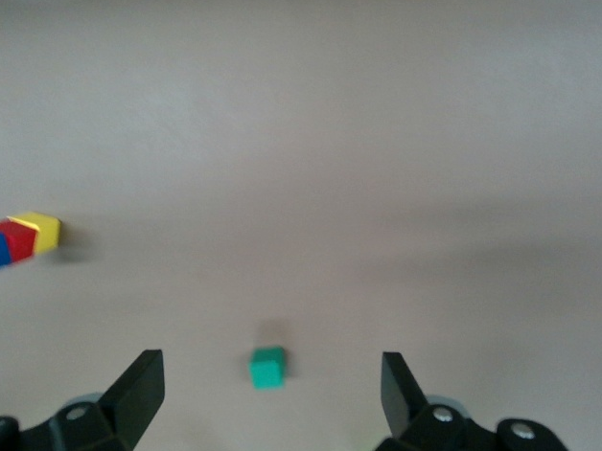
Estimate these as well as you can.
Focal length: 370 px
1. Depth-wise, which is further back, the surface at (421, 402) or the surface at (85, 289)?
the surface at (85, 289)
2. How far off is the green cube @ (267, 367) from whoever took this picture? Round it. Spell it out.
sixty centimetres
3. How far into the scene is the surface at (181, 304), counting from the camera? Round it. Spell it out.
sixty-four centimetres
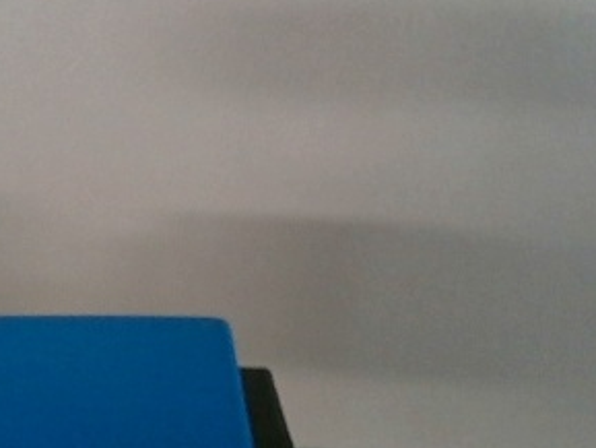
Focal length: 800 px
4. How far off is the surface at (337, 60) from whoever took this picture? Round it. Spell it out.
twenty-six centimetres
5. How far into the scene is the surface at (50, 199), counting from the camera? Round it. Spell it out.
twenty-seven centimetres
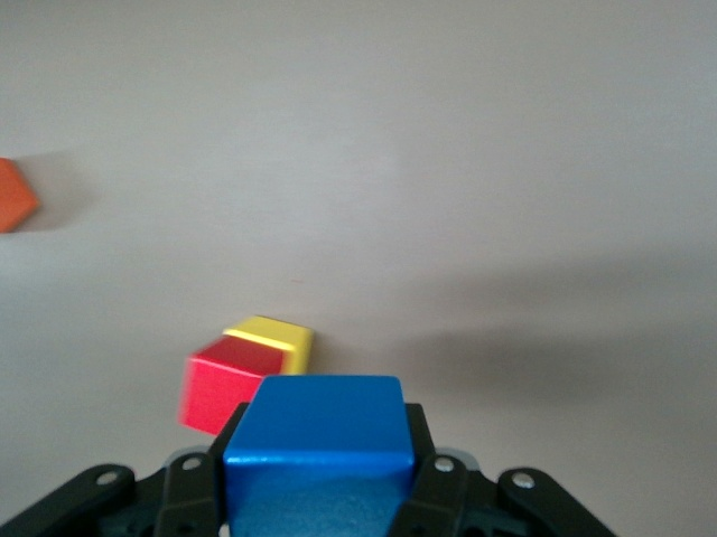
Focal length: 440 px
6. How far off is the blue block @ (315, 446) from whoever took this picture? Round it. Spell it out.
twelve centimetres
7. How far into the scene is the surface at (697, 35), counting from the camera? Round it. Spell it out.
twenty-nine centimetres
